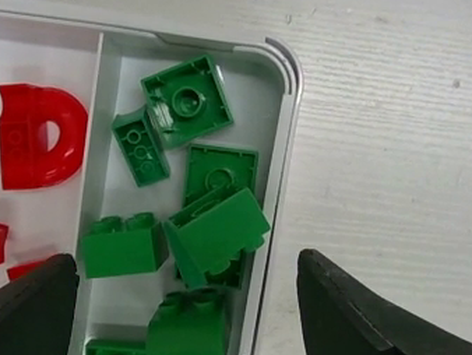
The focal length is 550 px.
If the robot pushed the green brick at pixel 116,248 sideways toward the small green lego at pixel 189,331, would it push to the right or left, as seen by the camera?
Right
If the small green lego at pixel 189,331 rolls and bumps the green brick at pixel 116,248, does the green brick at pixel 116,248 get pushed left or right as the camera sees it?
Left
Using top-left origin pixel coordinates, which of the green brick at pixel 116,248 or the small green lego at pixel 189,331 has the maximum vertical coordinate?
The small green lego
